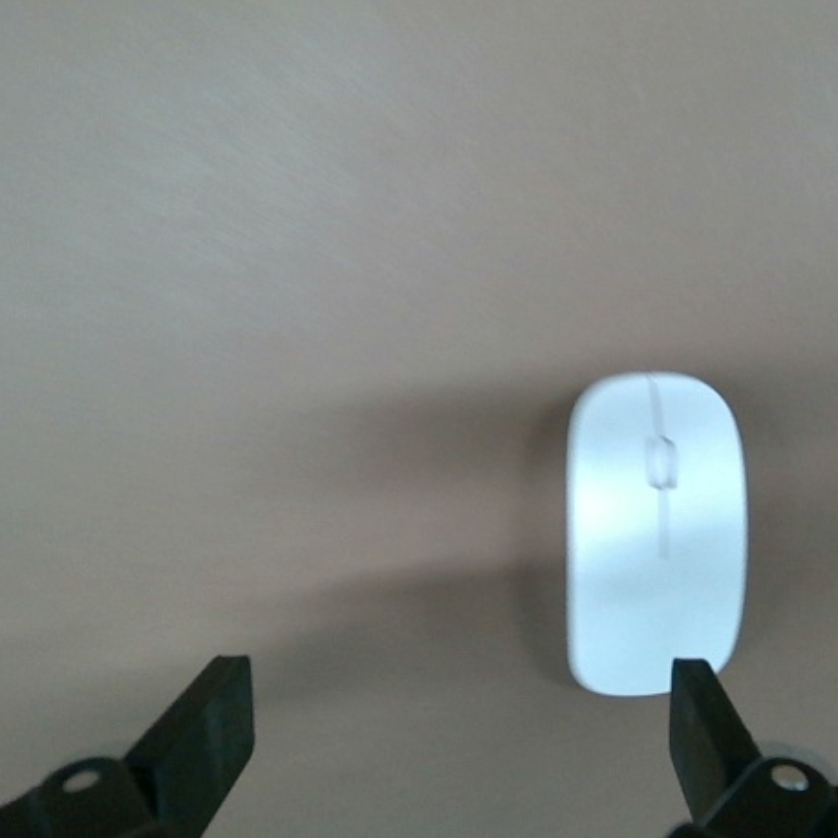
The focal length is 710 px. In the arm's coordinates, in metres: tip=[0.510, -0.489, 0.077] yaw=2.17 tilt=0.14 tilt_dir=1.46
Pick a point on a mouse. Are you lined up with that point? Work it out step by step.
Mouse: pixel (657, 549)
Where the gripper would land: (451, 549)
Gap right in the image: about 0.066 m
Gap up in the image: about 0.004 m
Image right, in the arm's axes = (cos(yaw), sin(yaw)) = (cos(2.17), sin(2.17)) = (-0.564, 0.826)
Image up, in the arm's axes = (-sin(yaw), cos(yaw)) = (-0.826, -0.564)
Move = gap right * image right + gap up * image up = 0.066 * (-0.564, 0.826) + 0.004 * (-0.826, -0.564) = (-0.041, 0.052) m
Goal = tip + move = (0.510, -0.489) + (-0.041, 0.052) = (0.469, -0.437) m
Distance to move = sqrt((-0.041)^2 + 0.052^2) = 0.066 m
Lined up (within 0.02 m)? 0.066 >= 0.02, so no
